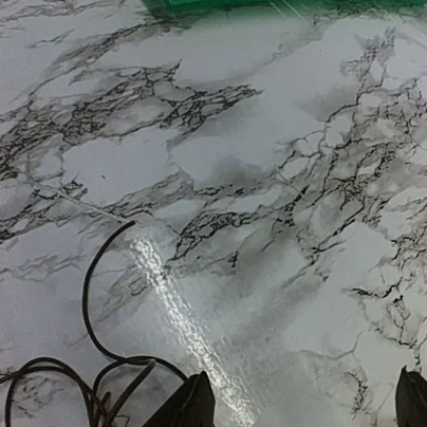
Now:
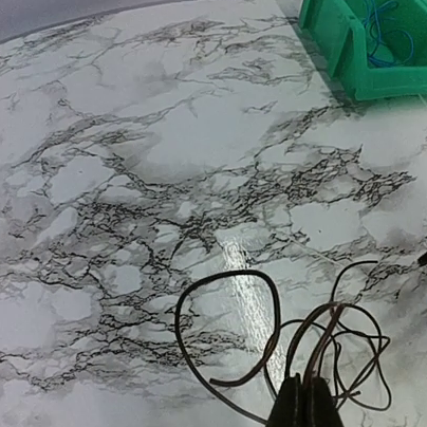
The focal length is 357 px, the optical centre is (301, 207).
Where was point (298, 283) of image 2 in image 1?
[66, 260]
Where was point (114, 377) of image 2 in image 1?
out of view
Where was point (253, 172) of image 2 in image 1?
[23, 114]
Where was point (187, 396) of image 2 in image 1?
out of view
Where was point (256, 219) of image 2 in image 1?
[16, 173]
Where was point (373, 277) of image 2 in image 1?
[189, 236]
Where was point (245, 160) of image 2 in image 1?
[17, 101]
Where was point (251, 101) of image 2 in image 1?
[42, 35]
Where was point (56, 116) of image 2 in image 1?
out of view
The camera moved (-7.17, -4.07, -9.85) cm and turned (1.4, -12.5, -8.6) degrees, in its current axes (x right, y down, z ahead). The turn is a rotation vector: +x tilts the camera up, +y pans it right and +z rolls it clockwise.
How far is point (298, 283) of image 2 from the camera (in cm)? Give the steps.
Same point in image 1: (66, 260)
Lens distortion: too large to triangulate
Estimated depth ≈ 24.8 cm
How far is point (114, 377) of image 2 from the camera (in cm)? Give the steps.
Same point in image 1: out of view, so can't triangulate
Estimated depth ≈ 19.1 cm
